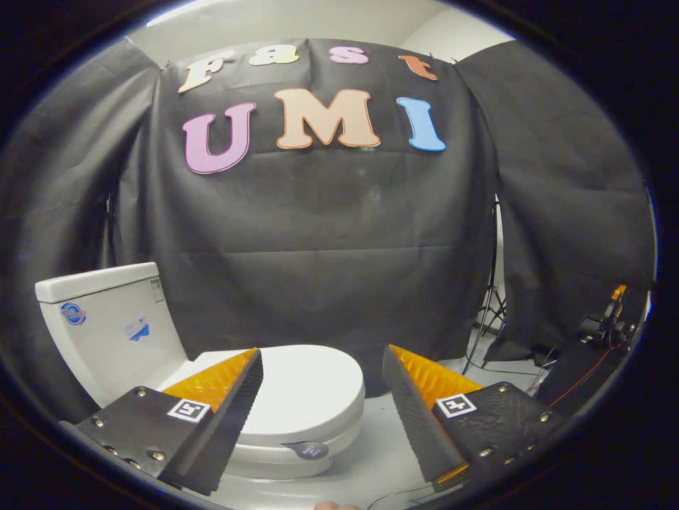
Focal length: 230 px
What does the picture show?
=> A fisheye view shows two black and orange gripper fingers in front of a white toilet, with a black cloth backdrop behind it bearing colorful letters that spell "Fast UMI".
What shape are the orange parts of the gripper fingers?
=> Triangular wedges
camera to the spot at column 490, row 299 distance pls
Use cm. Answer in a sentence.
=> The camera is separated from the spot at column 490, row 299 by 87.7 centimetres.
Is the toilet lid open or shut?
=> The toilet lid is shut.
